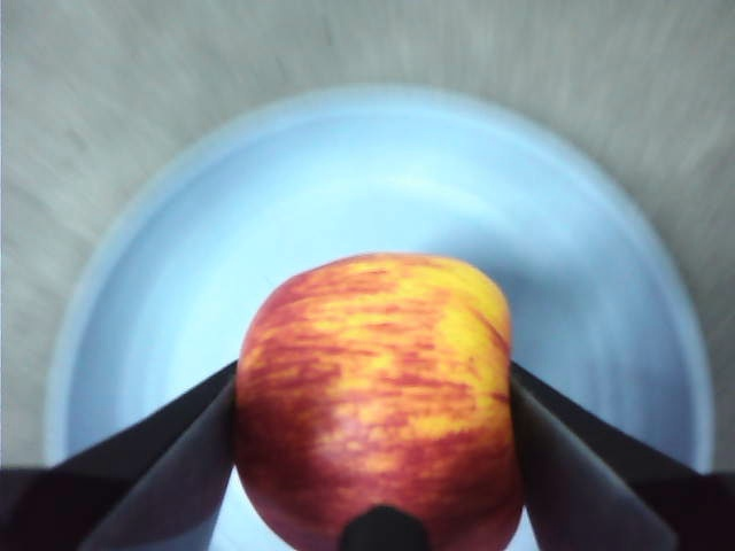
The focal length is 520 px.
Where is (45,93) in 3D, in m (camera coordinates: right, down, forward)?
(-0.155, -0.084, 0.242)

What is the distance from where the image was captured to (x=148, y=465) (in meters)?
0.08

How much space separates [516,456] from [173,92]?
20.5cm

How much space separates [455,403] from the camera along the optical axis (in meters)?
0.09

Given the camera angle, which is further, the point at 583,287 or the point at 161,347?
the point at 161,347

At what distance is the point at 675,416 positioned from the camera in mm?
162

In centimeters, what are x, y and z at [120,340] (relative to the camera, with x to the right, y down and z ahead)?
(-9.5, 2.5, 19.2)

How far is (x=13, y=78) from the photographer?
249mm

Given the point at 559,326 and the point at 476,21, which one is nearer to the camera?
the point at 559,326

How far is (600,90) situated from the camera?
0.20 metres

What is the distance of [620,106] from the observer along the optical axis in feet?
0.63

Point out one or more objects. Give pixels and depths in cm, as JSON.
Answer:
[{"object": "blue plate", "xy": [346, 172], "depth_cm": 20.0}]

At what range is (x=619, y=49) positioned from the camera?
19.7 cm

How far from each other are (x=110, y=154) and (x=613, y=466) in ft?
0.74

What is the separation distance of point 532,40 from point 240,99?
122mm

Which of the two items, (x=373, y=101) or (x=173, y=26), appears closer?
(x=373, y=101)

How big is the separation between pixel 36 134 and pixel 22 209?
3.6cm

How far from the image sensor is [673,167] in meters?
0.18
